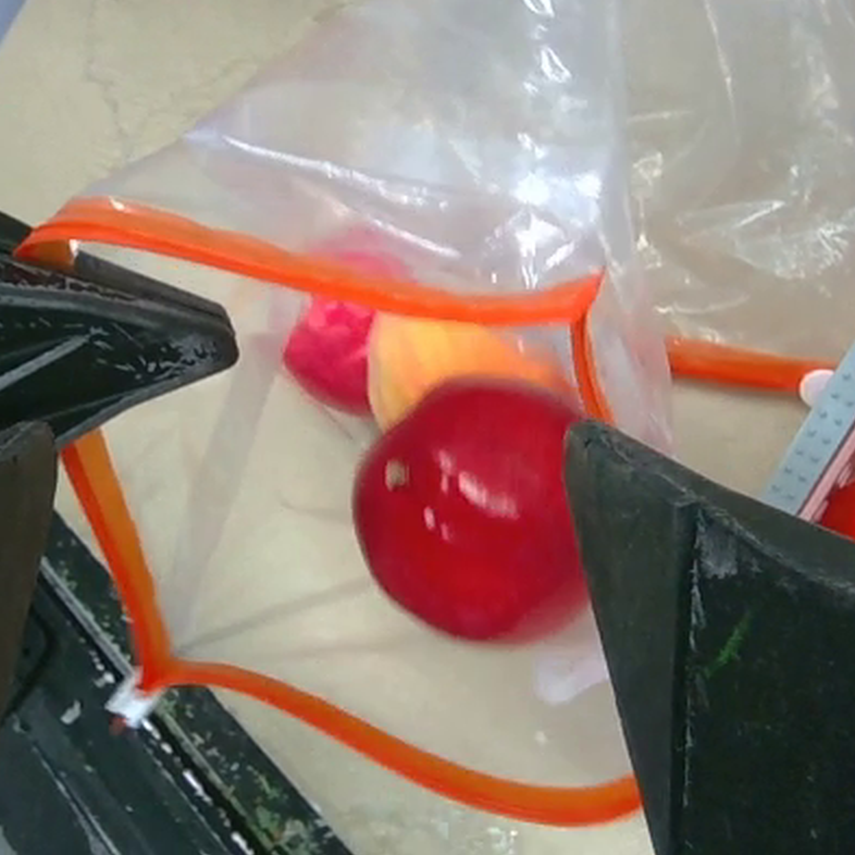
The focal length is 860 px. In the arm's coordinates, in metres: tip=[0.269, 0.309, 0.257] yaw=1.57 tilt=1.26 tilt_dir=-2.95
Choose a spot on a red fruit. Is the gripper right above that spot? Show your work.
Red fruit: at (462, 514)
Where the gripper would land: (474, 493)
Gap right in the image ≈ -0.004 m
Gap up in the image ≈ -0.005 m
Image right, in the arm's axes = (cos(yaw), sin(yaw)) = (cos(1.57), sin(1.57)) = (0.001, 1.000)
Image up, in the arm's axes = (-sin(yaw), cos(yaw)) = (-1.000, 0.001)
Move = gap right × image right + gap up × image up = -0.004 × (0.001, 1.000) + (-0.005) × (-1.000, 0.001) = (0.005, -0.004) m
New position = tip + move = (0.269, 0.309) + (0.005, -0.004) = (0.274, 0.305) m
Distance to move = √(0.005² + (-0.004)²) = 0.006 m
Lined up (within 0.02 m)? 0.006 < 0.02, so yes
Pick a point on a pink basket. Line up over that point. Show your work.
Pink basket: at (853, 410)
Where the gripper would land: (474, 493)
Gap right in the image ≈ 0.088 m
Gap up in the image ≈ 0.026 m
Image right, in the arm's axes = (cos(yaw), sin(yaw)) = (cos(1.57), sin(1.57)) = (0.001, 1.000)
Image up, in the arm's axes = (-sin(yaw), cos(yaw)) = (-1.000, 0.001)
Move = gap right × image right + gap up × image up = 0.088 × (0.001, 1.000) + 0.026 × (-1.000, 0.001) = (-0.026, 0.088) m
New position = tip + move = (0.269, 0.309) + (-0.026, 0.088) = (0.243, 0.397) m
Distance to move = √((-0.026)² + 0.088²) = 0.092 m
Lined up before the move (within 0.02 m)? 0.092 ≥ 0.02, so no
